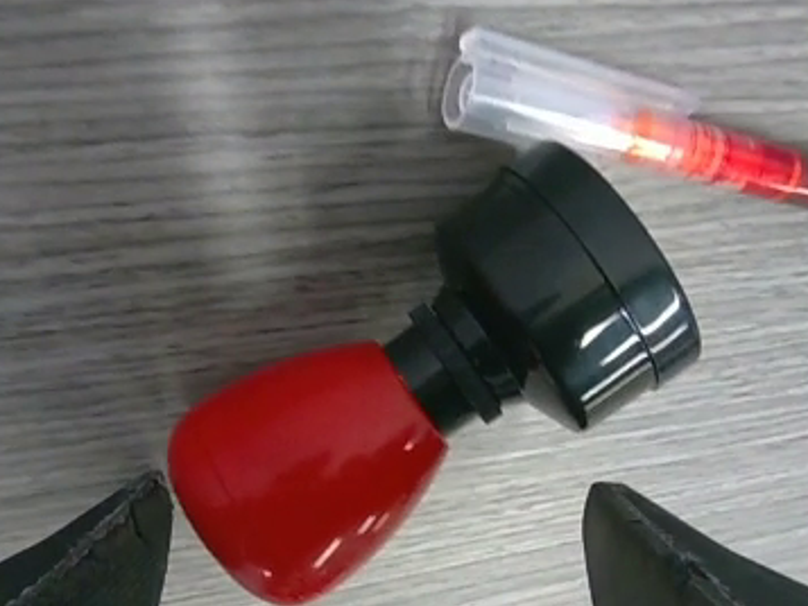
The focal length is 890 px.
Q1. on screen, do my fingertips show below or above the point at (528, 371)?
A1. below

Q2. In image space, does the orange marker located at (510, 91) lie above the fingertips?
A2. yes

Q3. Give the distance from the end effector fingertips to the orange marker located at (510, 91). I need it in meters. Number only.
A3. 0.07

